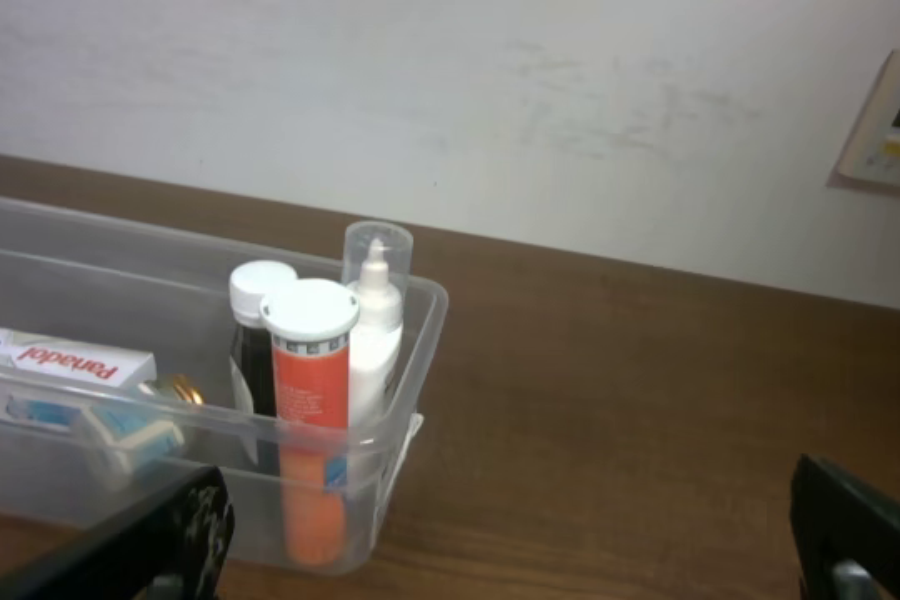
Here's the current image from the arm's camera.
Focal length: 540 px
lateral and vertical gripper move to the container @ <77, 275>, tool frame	Left: 249 mm, down: 50 mm.
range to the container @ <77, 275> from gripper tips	340 mm.
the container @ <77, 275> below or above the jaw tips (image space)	Above.
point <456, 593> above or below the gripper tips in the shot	Below.
